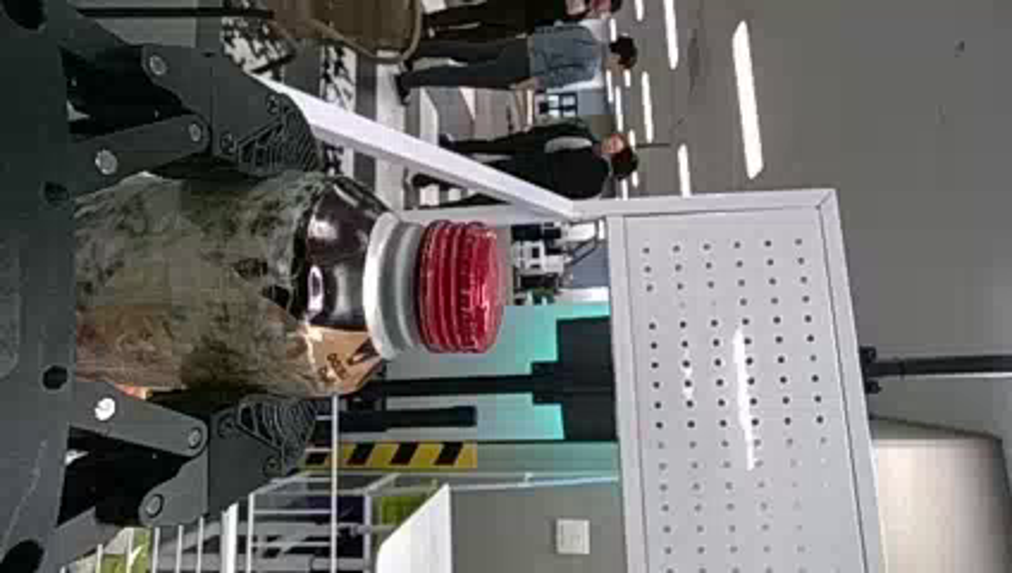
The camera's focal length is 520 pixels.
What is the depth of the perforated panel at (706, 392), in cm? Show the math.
Real size: about 19.1 cm
Edges: (616, 400), (861, 381)
Apparent size = sqrt((861 - 616)^2 + (400 - 381)^2) = 246 px
Distance from the camera = focal length * real size / apparent size = 520 * 19.1 / 246 = 40.4 cm
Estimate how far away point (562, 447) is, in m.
2.036
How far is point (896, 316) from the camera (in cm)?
227.7
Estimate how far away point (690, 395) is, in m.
0.411
